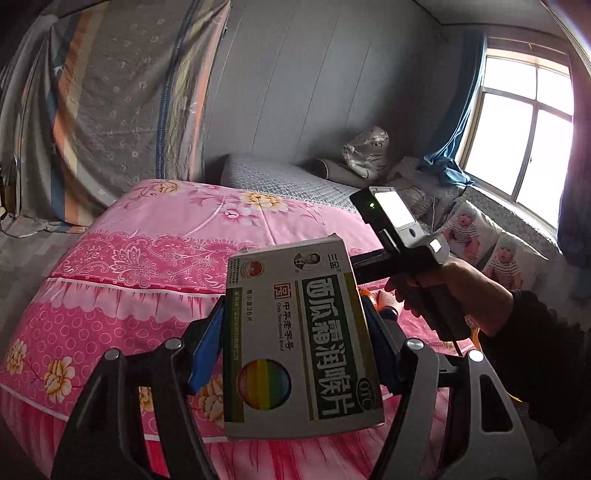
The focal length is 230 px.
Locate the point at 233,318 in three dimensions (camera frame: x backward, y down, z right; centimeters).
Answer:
(-10.1, 3.7, -3.0)

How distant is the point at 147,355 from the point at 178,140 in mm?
1377

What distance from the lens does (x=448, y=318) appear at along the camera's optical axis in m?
0.20

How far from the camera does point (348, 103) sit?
5.917ft

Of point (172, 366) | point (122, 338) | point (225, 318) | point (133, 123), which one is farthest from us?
point (133, 123)

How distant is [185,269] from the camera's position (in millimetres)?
295

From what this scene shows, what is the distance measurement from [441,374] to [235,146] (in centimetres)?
195.1

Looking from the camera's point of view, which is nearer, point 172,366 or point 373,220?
point 172,366

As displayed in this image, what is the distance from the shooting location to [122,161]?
1026 mm

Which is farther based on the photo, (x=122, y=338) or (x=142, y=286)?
(x=142, y=286)

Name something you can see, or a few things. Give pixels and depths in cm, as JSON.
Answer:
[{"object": "flat white-and-green cardboard medicine box", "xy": [300, 364], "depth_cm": 8.2}]

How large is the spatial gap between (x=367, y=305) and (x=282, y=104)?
1.95 metres

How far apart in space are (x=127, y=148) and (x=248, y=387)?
1.49 m

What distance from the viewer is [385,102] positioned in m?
1.88

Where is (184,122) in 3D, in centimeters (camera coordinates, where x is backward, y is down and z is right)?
(-107.6, -67.9, -64.6)

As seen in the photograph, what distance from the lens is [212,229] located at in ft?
1.33

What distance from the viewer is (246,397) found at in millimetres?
75

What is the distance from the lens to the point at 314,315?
0.10 metres
